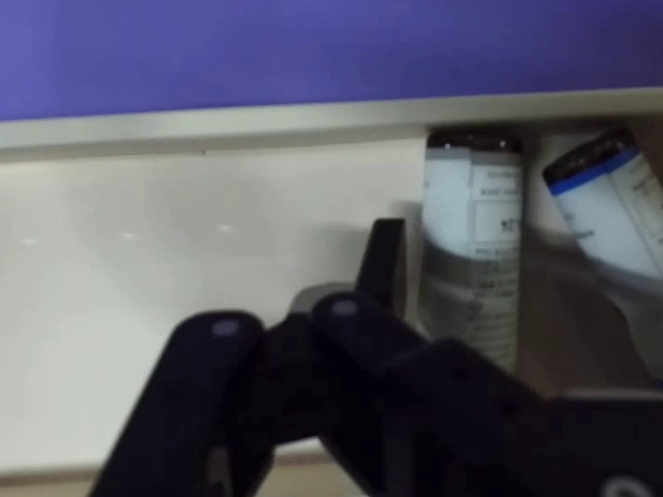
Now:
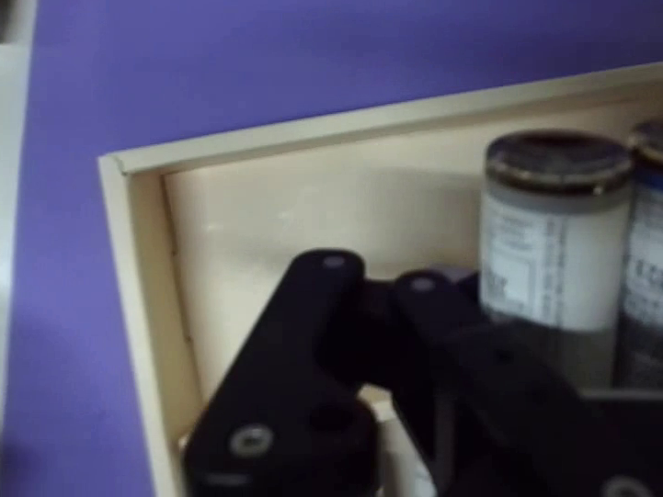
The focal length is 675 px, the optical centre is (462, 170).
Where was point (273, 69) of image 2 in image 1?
[42, 49]
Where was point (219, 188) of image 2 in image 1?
out of view
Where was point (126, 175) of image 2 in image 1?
out of view
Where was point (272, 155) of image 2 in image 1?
[23, 161]
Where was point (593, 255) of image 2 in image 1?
moved
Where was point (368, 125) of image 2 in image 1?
[128, 136]
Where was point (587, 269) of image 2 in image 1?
moved
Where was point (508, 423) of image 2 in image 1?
on the gripper
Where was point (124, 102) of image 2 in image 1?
out of view
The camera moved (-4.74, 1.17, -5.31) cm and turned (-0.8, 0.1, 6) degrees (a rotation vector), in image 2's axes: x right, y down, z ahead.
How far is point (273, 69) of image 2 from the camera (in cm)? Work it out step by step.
In image 1: (42, 49)
Lens distortion: small
Corrected for the turn = (42, 49) rotated by (0.8, -0.1, -6) degrees = (29, 84)
Shift in x = 29 − 273 = -244 px
Pixels from centre = 29 − 462 = -433 px
Depth = (focal length × move right − pixels from centre × move ahead) / shift = (675 × (-4.74) − (-433) × (-5.31)) / (-244) = (-3199.5 − 2299.23) / (-244) = -5498.73 / (-244) = 22.5 cm
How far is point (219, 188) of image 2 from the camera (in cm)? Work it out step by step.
In image 1: out of view, so can't triangulate
Estimated depth ≈ 22.1 cm
